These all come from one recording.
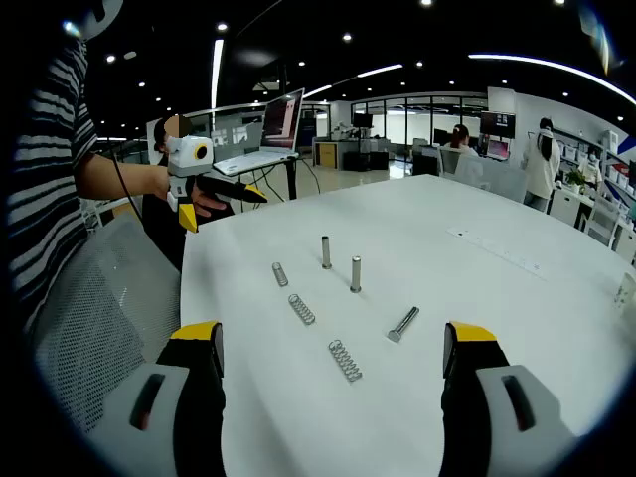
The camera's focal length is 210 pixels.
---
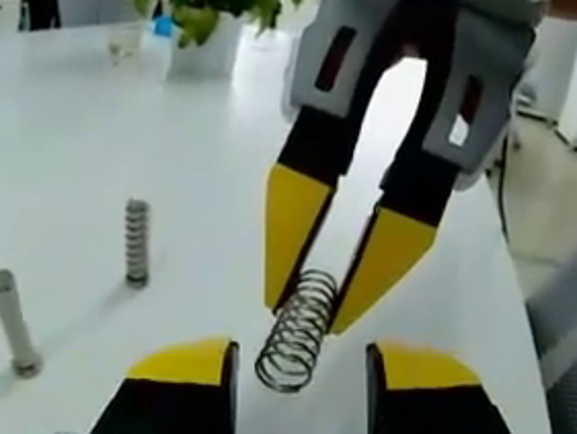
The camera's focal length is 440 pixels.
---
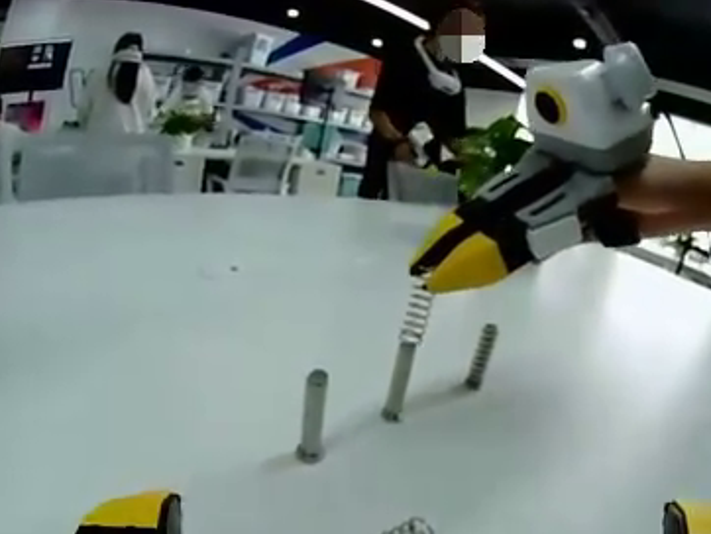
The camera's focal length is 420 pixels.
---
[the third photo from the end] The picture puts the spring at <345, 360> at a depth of 20.0 cm.
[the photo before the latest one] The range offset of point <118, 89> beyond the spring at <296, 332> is 48.4 cm.
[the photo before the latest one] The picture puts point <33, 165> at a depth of 36.3 cm.
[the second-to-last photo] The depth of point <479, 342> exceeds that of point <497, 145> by 11.2 cm.
